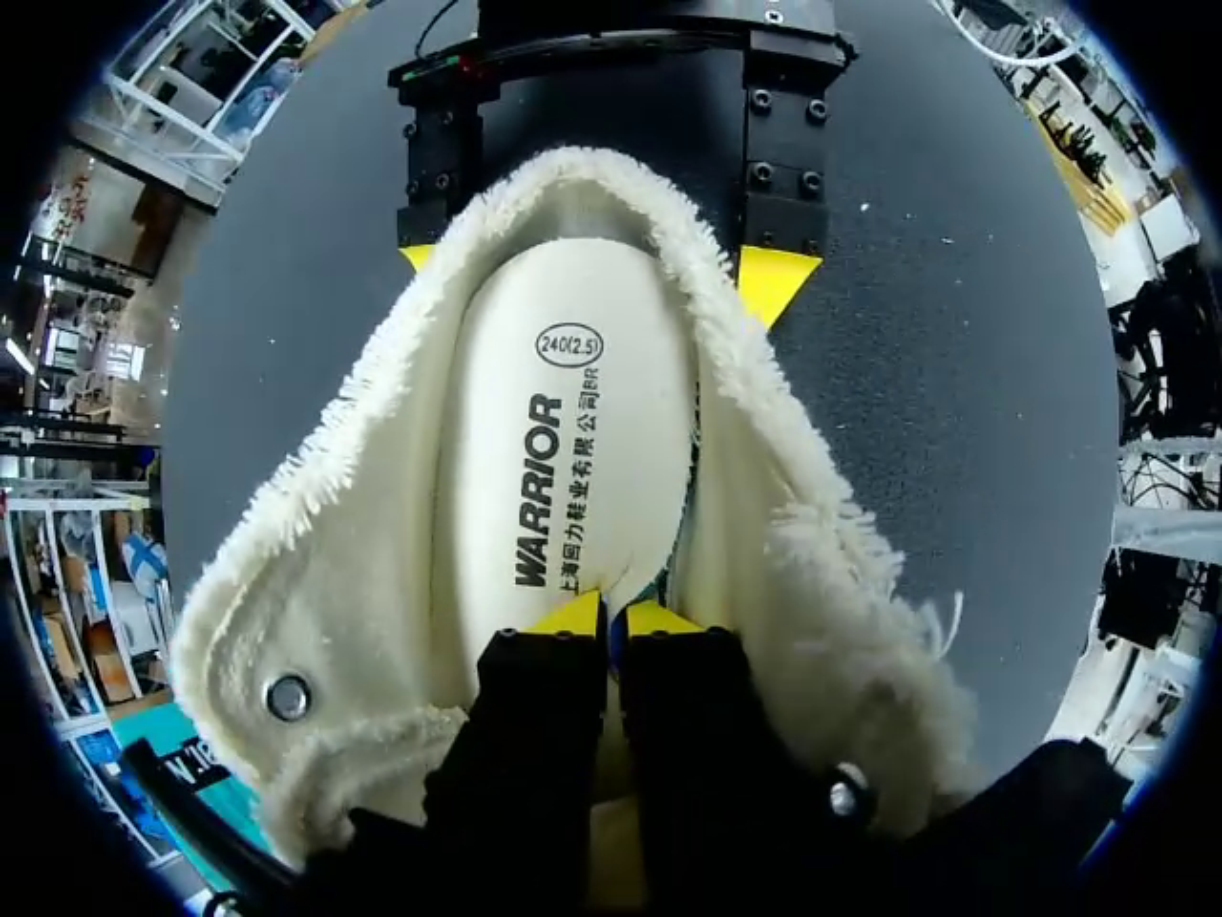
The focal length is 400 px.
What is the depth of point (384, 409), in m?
0.069
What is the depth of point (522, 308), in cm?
9.9
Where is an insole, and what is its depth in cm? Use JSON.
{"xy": [569, 409], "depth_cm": 9.9}
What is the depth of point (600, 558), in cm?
10.0
